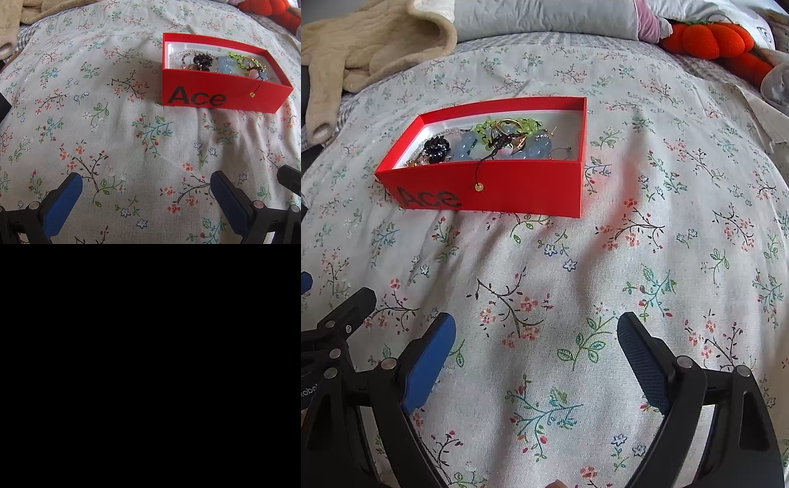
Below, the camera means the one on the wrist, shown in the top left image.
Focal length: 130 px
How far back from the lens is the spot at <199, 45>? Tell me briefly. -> Around 20 cm.
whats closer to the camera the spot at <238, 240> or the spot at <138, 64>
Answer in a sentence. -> The spot at <238, 240> is closest.
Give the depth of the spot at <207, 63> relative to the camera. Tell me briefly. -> Estimated at 17 cm.
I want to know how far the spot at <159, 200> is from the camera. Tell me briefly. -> Approximately 13 cm.
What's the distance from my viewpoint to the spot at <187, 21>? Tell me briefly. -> About 36 cm from the camera.
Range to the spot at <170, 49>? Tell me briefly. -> About 19 cm from the camera.
